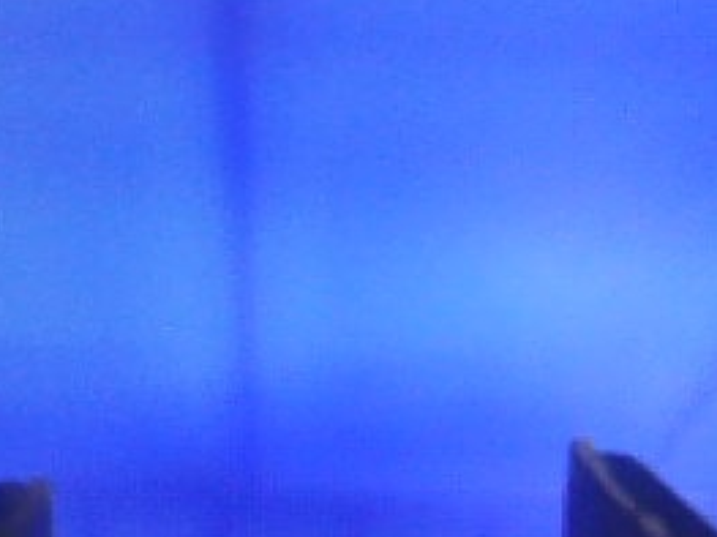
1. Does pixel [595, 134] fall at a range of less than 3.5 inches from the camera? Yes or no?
no
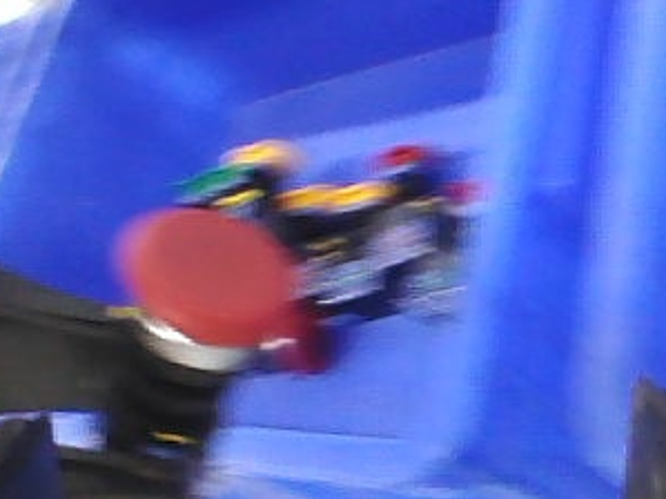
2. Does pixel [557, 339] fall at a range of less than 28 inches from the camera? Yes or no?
yes
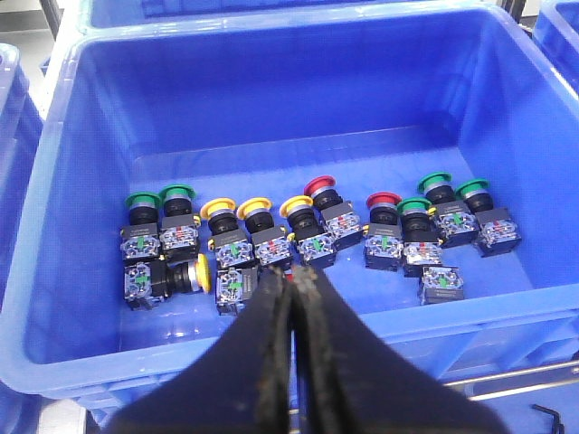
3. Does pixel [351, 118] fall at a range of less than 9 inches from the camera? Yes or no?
no
